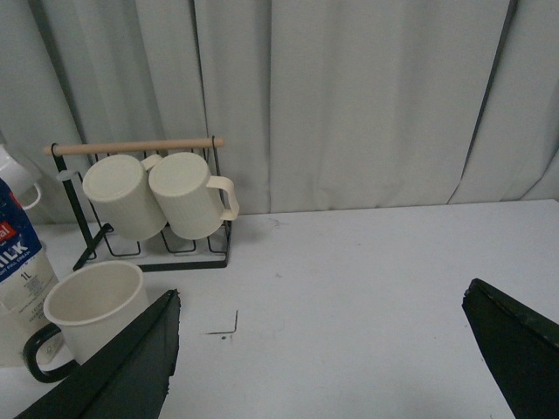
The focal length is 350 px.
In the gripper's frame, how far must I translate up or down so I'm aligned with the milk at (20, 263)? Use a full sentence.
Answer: For the arm to point straight at the milk at (20, 263), its up/down shift in gripper coordinates is 0.140 m down.
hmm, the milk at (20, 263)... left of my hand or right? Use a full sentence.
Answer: The side of the gripper that the milk at (20, 263) is on is the left.
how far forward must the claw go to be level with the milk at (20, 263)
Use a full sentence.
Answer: To be level with the milk at (20, 263), the gripper must still advance 0.189 m.
